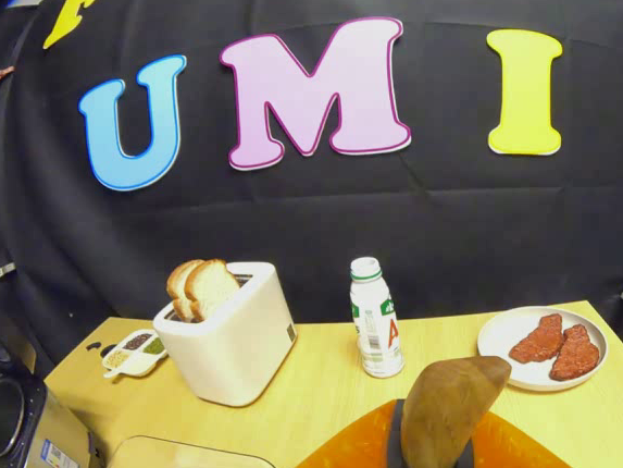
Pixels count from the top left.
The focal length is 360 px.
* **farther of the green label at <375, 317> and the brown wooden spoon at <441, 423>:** green label
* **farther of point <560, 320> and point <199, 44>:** point <199, 44>
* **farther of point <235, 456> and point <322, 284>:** point <322, 284>
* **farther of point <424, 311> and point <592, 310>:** point <424, 311>
